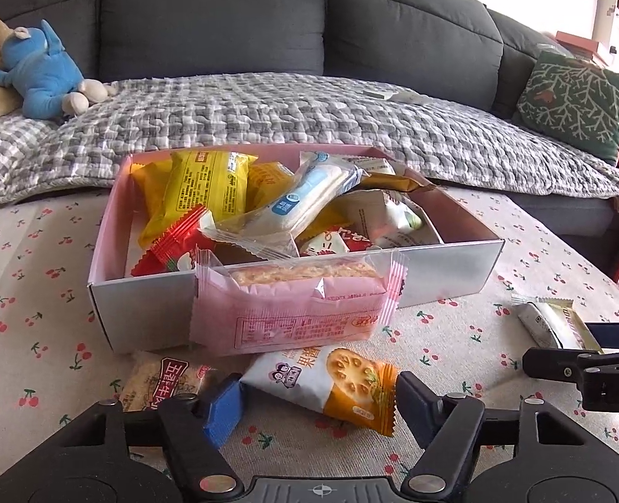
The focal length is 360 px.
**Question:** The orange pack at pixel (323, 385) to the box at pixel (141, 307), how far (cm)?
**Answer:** ~9.0 centimetres

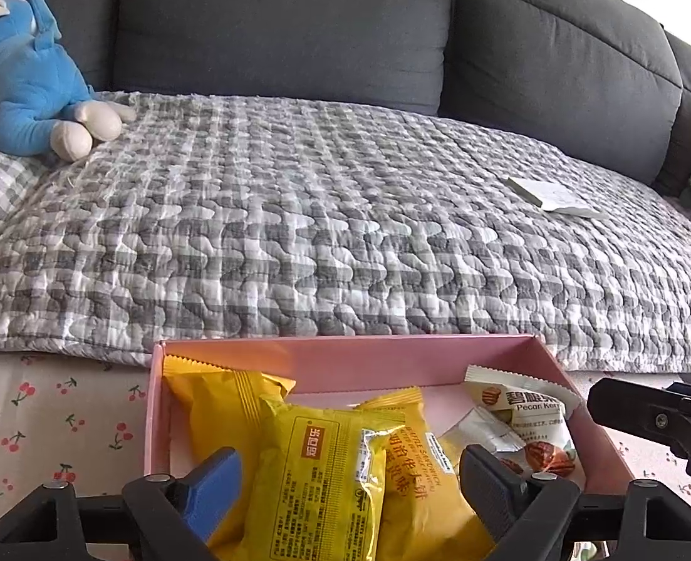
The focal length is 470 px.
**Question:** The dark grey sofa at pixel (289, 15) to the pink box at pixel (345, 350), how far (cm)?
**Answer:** ~60.1 centimetres

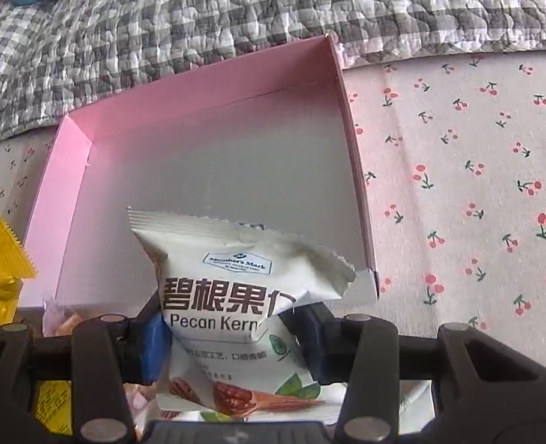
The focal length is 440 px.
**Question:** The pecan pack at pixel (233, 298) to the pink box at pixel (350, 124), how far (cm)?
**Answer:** ~18.6 centimetres

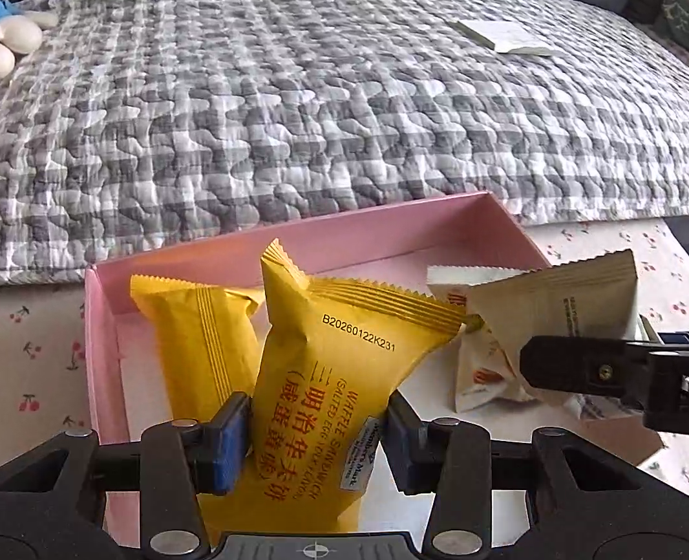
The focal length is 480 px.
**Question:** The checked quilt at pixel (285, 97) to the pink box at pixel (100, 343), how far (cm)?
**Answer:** ~20.8 centimetres

